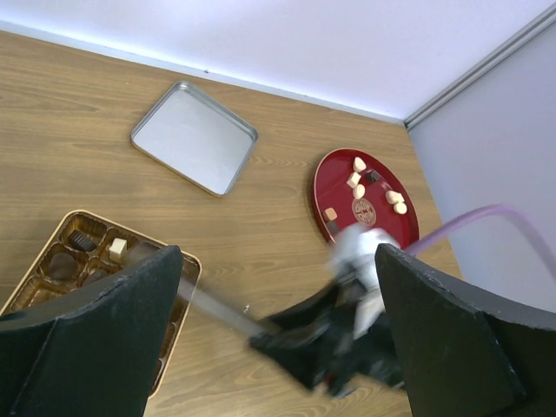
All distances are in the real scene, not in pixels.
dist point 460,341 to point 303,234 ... 58 cm.
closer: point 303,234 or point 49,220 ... Point 49,220.
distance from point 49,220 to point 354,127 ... 71 cm.
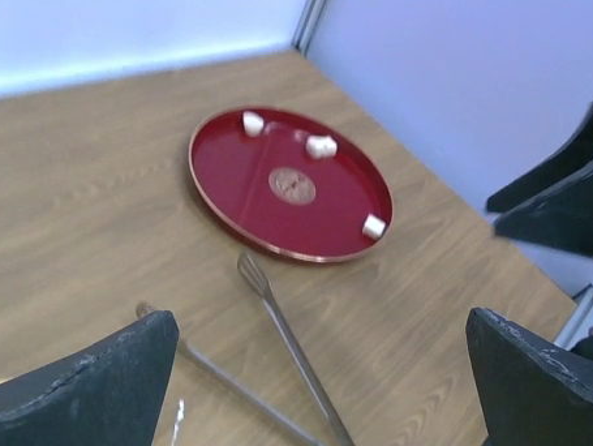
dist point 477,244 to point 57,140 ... 62 cm.
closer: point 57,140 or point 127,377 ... Point 127,377.
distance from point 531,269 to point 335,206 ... 35 cm.
